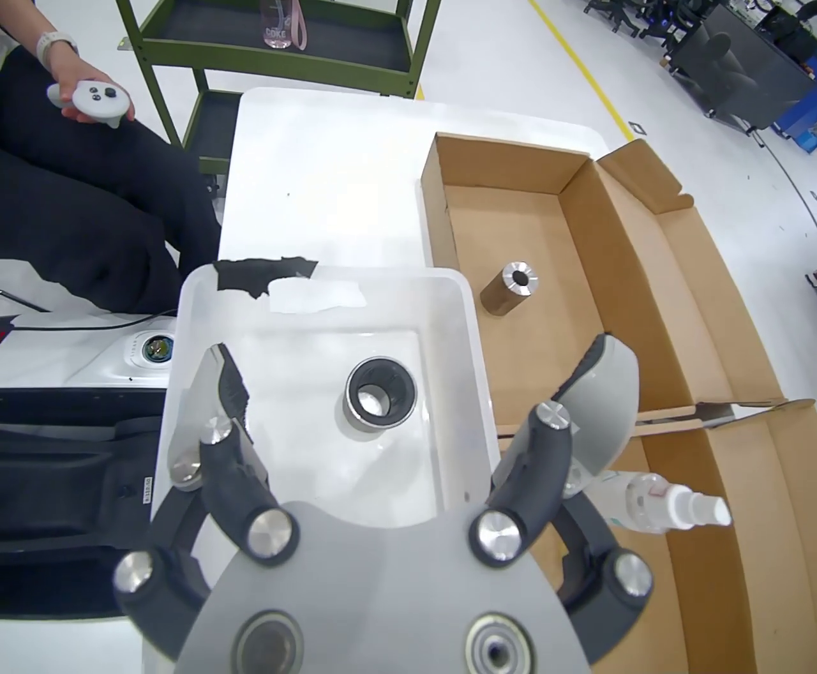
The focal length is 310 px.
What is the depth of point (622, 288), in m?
0.330
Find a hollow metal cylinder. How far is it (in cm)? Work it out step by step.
Location: (514, 284)
Edge pixels: (485, 308), (532, 268)
Size in pixels = √((532 − 485)² + (308 − 268)²) = 62 px
Physical size ≈ 6.1 cm
Depth = focal length × physical size ÷ size in pixels = 310 × 6.1 ÷ 62 = 30.5 cm
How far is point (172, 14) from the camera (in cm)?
71.7
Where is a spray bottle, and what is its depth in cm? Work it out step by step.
Location: (639, 501)
Edge pixels: (656, 533), (659, 475)
Size in pixels = √((659 − 656)² + (533 − 475)²) = 58 px
Physical size ≈ 3.6 cm
Depth = focal length × physical size ÷ size in pixels = 310 × 3.6 ÷ 58 = 19.2 cm
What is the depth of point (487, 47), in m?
1.854
